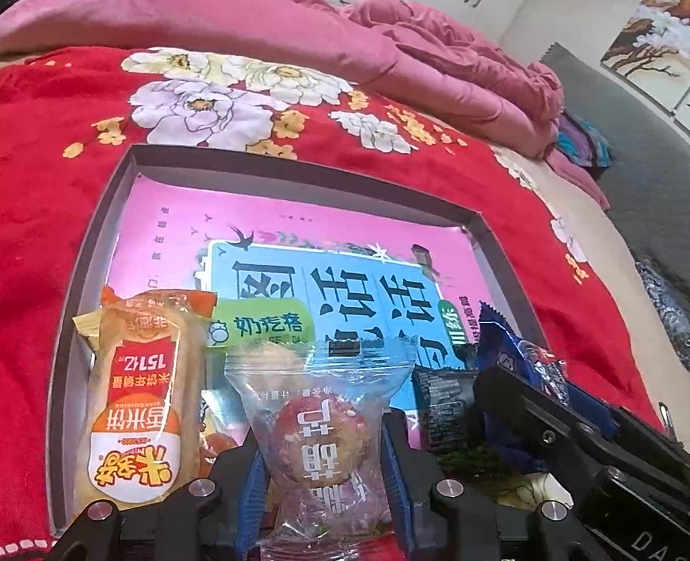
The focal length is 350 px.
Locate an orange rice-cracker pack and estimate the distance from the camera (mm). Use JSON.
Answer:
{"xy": [139, 396], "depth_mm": 93}

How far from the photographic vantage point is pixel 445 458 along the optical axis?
16.2cm

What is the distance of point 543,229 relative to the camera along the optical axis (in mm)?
444

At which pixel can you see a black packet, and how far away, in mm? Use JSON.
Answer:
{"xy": [442, 402], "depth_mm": 179}

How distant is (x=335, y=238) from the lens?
0.822ft

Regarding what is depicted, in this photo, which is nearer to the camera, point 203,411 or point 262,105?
point 203,411

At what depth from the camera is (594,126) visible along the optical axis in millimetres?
1295

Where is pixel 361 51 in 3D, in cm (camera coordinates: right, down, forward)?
(3.4, -41.2, 52.7)

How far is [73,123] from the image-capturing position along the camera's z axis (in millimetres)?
219

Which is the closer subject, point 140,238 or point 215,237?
point 140,238

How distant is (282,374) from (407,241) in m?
0.210

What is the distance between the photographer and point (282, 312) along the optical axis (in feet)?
0.579

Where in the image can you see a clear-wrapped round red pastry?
[320,430]

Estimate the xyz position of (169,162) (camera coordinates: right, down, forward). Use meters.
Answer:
(-0.119, -0.086, 0.212)

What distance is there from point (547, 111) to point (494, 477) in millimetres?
1027

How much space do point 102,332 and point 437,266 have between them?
0.801ft

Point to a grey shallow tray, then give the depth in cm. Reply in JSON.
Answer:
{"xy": [71, 306], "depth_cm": 11.9}

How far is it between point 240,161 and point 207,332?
14.7 cm

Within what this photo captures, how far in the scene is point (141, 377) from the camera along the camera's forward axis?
9.8 cm

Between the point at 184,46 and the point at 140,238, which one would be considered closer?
the point at 140,238

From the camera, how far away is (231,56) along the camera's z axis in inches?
16.04

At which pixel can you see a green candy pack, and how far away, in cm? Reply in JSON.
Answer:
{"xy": [261, 328], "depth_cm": 15.9}
